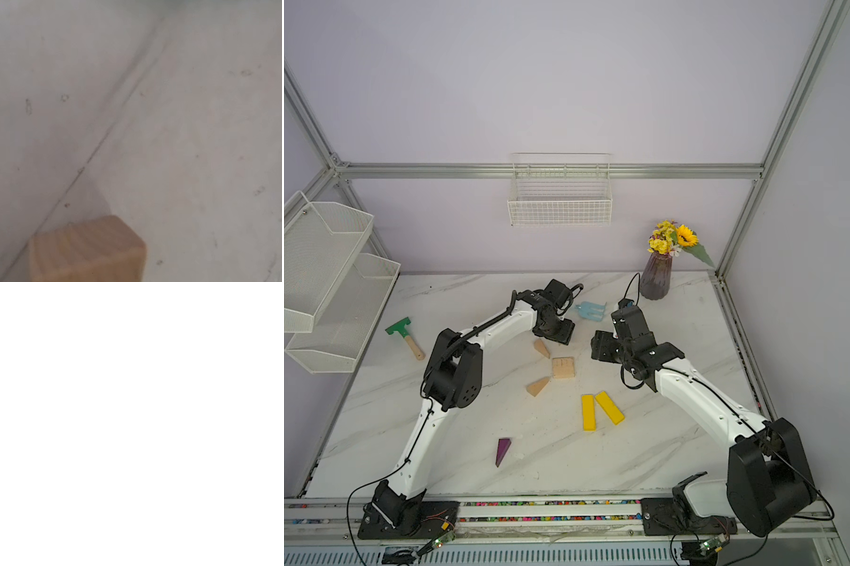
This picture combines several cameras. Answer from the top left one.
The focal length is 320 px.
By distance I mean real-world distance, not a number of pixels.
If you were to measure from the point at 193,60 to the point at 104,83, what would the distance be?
28 millimetres

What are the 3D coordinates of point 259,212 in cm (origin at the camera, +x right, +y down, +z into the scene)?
(3.6, 2.2, 11.9)

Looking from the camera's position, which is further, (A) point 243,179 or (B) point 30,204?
(A) point 243,179

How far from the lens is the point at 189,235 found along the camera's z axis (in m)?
0.111

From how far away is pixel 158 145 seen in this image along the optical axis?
0.348 feet

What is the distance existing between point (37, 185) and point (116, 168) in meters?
0.025

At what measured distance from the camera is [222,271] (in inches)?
4.54

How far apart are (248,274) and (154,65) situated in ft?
0.237

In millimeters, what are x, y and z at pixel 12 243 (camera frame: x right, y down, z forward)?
(-40, 30, 92)

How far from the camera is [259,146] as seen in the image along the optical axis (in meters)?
0.117

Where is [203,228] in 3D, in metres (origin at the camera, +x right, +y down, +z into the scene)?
(0.019, 0.027, 0.112)

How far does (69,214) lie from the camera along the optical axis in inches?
3.85

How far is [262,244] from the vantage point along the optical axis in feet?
0.392

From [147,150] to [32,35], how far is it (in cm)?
4.8

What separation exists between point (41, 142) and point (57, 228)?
0.026 meters

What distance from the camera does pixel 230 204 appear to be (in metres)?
0.115

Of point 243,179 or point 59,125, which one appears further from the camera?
point 243,179

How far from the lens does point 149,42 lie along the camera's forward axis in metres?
0.104

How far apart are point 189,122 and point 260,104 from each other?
0.023 metres

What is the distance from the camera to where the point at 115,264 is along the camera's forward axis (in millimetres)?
75
